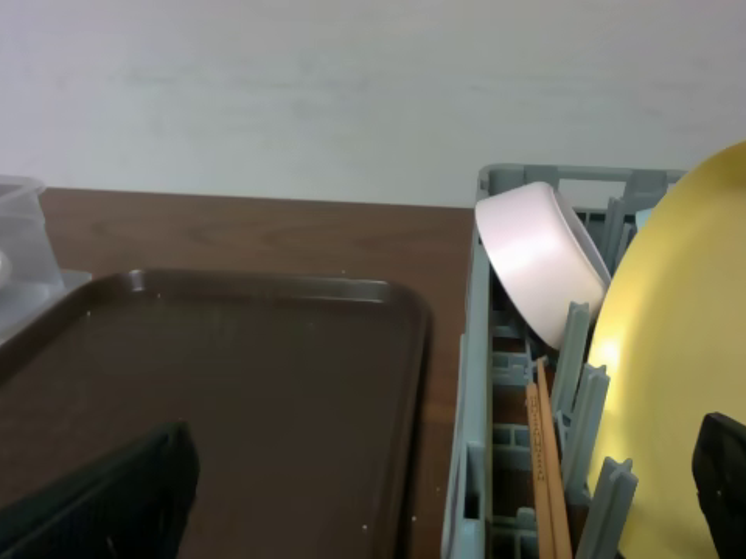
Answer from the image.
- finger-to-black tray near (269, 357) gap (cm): 29.9
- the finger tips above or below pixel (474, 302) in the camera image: below
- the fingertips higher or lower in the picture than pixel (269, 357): lower
